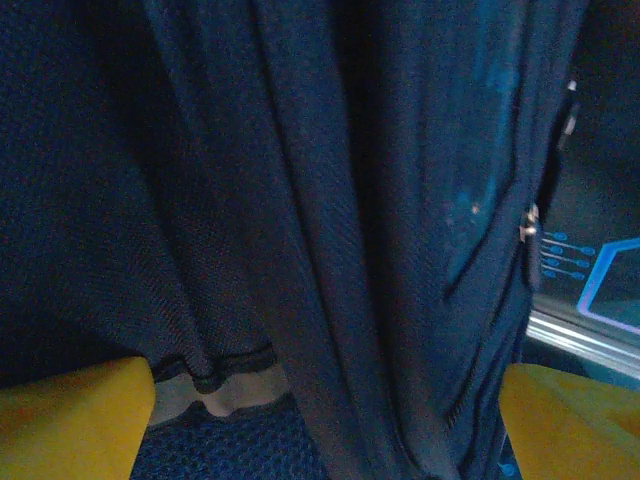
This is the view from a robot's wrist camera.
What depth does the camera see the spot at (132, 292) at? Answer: 9.0 centimetres.
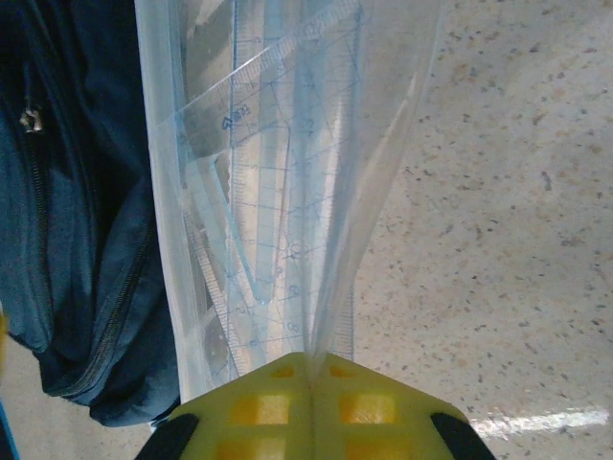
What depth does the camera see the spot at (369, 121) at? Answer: 18.0 centimetres.
